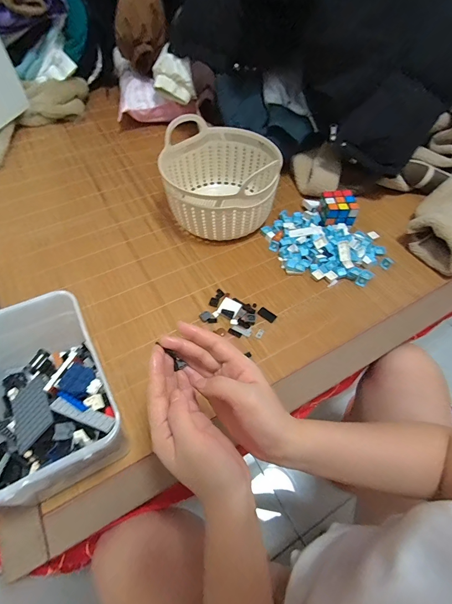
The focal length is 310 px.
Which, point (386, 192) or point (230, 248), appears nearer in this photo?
point (230, 248)

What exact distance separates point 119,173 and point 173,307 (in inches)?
16.64

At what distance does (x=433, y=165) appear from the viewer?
72.7 centimetres

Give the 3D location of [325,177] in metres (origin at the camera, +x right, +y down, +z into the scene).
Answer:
(0.225, -0.279, 0.708)

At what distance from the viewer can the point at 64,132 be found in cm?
87.6

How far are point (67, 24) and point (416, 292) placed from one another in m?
1.121

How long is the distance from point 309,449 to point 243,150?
1.996 feet

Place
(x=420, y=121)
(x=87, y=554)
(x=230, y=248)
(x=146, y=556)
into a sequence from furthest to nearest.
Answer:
1. (x=420, y=121)
2. (x=230, y=248)
3. (x=87, y=554)
4. (x=146, y=556)

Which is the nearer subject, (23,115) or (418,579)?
(418,579)

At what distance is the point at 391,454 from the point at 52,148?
98.6 cm

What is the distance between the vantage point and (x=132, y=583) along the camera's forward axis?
0.341 metres

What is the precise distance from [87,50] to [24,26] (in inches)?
7.05

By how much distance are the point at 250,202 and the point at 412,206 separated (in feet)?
1.397

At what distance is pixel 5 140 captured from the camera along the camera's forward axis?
846mm

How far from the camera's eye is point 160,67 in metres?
0.798

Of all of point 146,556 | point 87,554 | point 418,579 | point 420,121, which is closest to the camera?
point 418,579

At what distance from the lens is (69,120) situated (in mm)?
896

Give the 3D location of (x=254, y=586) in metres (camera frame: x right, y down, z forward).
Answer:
(0.026, 0.256, 0.278)

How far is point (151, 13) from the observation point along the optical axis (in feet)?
2.455

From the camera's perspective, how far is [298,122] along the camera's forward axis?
67.8 cm

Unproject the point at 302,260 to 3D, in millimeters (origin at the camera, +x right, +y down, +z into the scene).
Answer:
(147, -78, 602)

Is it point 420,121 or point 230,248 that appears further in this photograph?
point 420,121

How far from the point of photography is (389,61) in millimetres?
638
